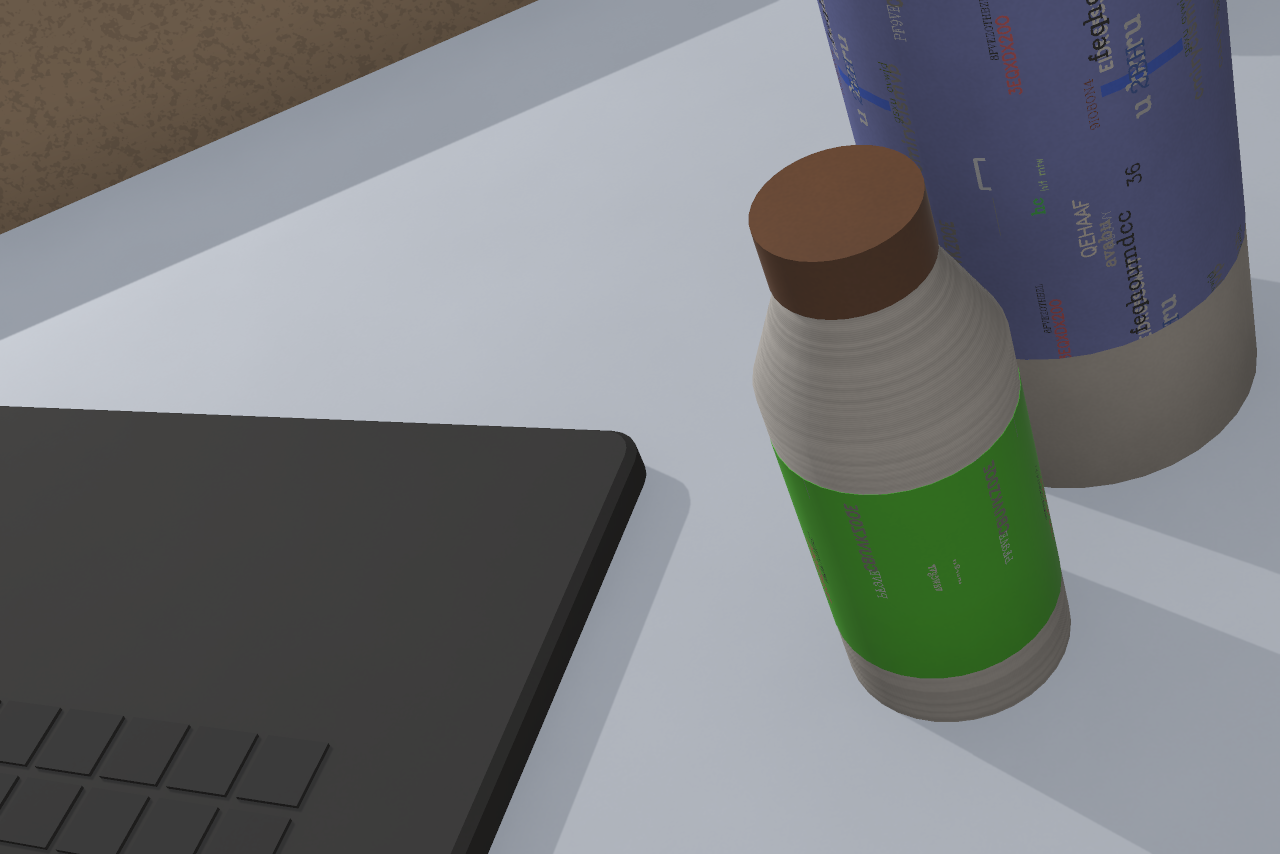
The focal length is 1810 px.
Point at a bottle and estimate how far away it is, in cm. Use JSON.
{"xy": [904, 440], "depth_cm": 30.9}
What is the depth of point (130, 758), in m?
0.407
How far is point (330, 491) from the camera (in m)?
0.452
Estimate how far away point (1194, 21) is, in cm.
32.9
